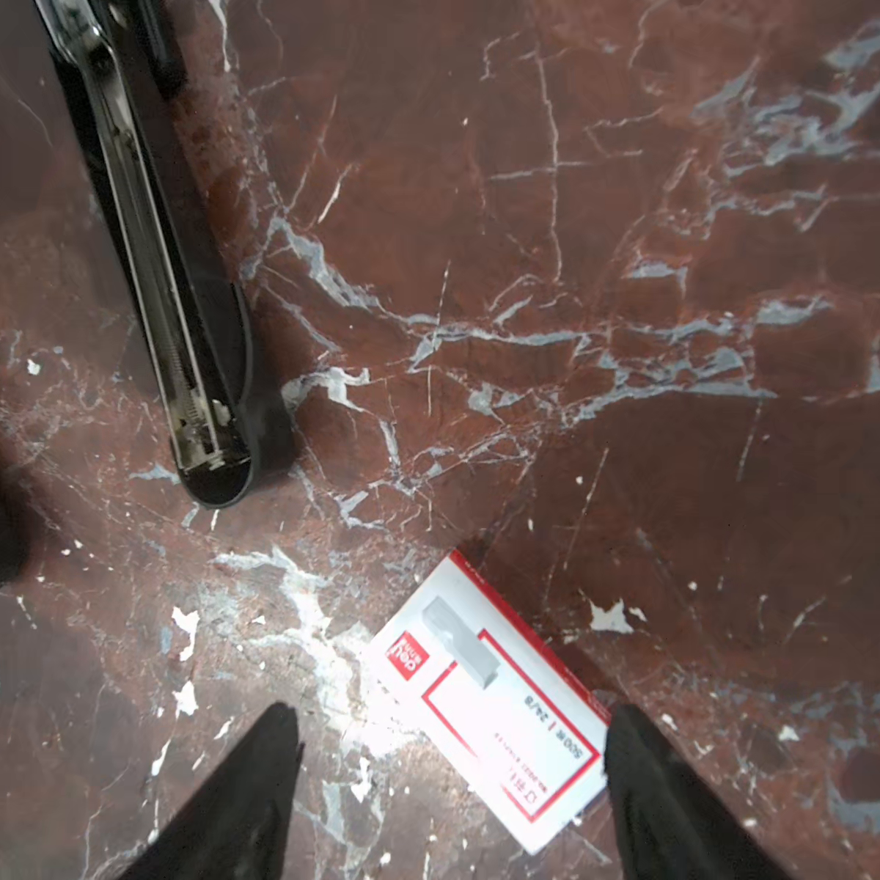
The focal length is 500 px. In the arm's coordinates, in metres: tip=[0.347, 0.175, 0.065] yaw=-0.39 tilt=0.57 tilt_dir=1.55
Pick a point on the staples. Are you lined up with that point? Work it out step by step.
Staples: at (487, 705)
Going straight down, the gripper lands at: (478, 645)
Gap right in the picture ~ 0.002 m
Gap up in the picture ~ -0.015 m
Picture right, in the arm's axes = (cos(yaw), sin(yaw)) = (cos(-0.39), sin(-0.39)) = (0.925, -0.380)
Picture up, in the arm's axes = (-sin(yaw), cos(yaw)) = (0.380, 0.925)
Move = gap right * picture right + gap up * picture up = 0.002 * (0.925, -0.380) + (-0.015) * (0.380, 0.925) = (-0.004, -0.015) m
Target = tip + move = (0.347, 0.175) + (-0.004, -0.015) = (0.343, 0.160) m
Distance to move = sqrt((-0.004)**2 + (-0.015)**2) = 0.016 m
Lined up (within 0.02 m)? 0.016 < 0.02, so yes
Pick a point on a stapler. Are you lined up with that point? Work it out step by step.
Stapler: at (186, 319)
Going straight down, the gripper lands at: (478, 645)
Gap right in the picture ~ -0.080 m
Gap up in the picture ~ 0.086 m
Picture right, in the arm's axes = (cos(yaw), sin(yaw)) = (cos(-0.39), sin(-0.39)) = (0.925, -0.380)
Picture up, in the arm's axes = (-sin(yaw), cos(yaw)) = (0.380, 0.925)
Move = gap right * picture right + gap up * picture up = -0.080 * (0.925, -0.380) + 0.086 * (0.380, 0.925) = (-0.041, 0.110) m
Target = tip + move = (0.347, 0.175) + (-0.041, 0.110) = (0.306, 0.285) m
Distance to move = sqrt((-0.041)**2 + 0.110**2) = 0.117 m
Lined up (within 0.02 m)? 0.117 >= 0.02, so no
